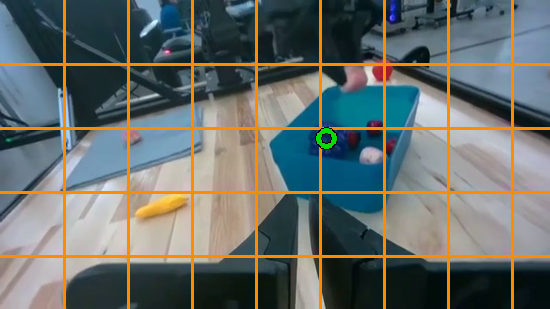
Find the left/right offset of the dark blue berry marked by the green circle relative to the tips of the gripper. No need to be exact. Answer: Around 5 cm right.
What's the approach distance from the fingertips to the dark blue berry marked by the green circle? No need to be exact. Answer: 24 cm from the fingertips.
